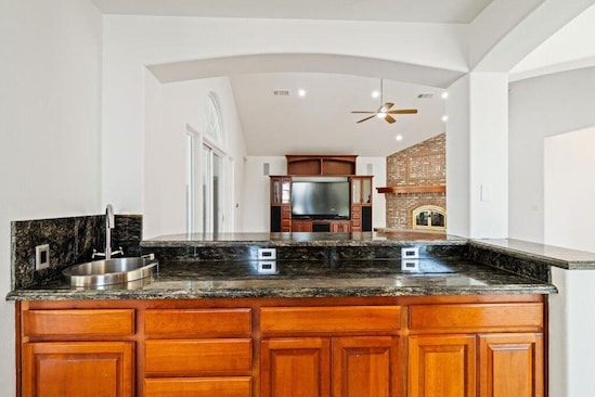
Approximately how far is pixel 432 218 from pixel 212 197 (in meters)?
6.31

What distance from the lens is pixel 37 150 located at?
1724 millimetres

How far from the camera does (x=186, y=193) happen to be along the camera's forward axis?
12.5 feet

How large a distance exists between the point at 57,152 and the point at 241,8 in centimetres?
137

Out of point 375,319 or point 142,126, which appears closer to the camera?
point 375,319

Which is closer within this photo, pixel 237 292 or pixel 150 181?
pixel 237 292

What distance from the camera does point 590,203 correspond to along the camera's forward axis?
644 centimetres

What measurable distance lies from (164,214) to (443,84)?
7.86 ft

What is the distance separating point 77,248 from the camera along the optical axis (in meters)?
2.05

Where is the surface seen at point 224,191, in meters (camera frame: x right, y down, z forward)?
(-1.30, -0.13, 6.31)

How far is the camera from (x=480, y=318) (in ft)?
5.57

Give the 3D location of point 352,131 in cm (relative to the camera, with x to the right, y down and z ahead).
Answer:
(137, -166, 870)

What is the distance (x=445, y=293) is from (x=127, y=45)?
8.01 ft

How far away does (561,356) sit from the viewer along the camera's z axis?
163cm

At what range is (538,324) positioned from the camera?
1713 millimetres

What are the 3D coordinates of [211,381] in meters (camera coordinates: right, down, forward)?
(-0.40, 0.85, 1.64)

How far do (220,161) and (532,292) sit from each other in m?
5.00

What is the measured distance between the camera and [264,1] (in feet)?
7.05

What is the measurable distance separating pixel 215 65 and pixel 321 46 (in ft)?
2.49

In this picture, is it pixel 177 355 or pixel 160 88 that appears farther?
pixel 160 88

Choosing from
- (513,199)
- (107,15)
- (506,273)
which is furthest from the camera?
(513,199)

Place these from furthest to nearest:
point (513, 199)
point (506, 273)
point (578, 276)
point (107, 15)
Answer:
point (513, 199)
point (107, 15)
point (506, 273)
point (578, 276)

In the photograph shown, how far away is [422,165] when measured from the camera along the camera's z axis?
30.7 ft
